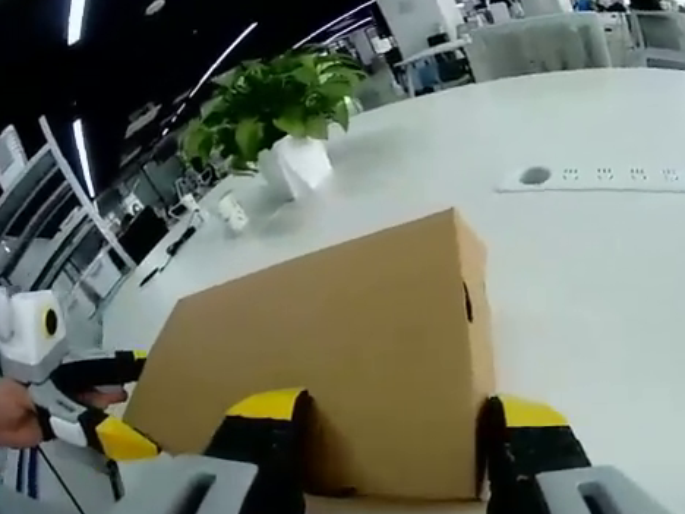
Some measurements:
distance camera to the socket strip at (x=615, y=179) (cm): 22.4
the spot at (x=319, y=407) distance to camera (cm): 11.2
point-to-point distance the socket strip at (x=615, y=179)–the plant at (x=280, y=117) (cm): 50.3
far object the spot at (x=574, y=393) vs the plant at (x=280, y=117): plant at (x=280, y=117)
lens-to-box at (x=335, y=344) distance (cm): 13.2
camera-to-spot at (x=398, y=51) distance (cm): 453.3
